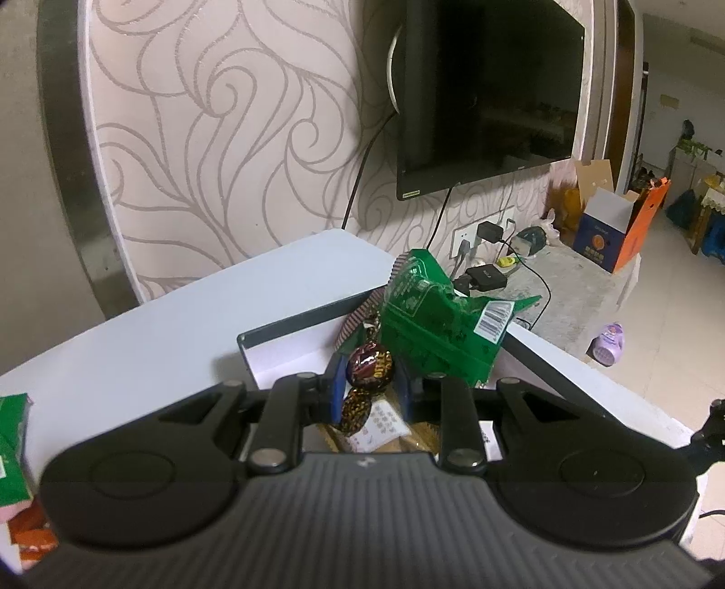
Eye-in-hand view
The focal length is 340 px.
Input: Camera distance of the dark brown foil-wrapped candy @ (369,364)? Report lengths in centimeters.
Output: 14 cm.
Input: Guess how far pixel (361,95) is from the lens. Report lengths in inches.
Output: 20 in.
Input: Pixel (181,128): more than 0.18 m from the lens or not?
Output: Yes.
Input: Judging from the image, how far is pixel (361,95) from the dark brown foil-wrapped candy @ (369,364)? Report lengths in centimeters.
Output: 51 cm.
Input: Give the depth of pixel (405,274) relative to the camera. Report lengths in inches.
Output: 9 in.
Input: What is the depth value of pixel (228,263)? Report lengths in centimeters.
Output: 50 cm.
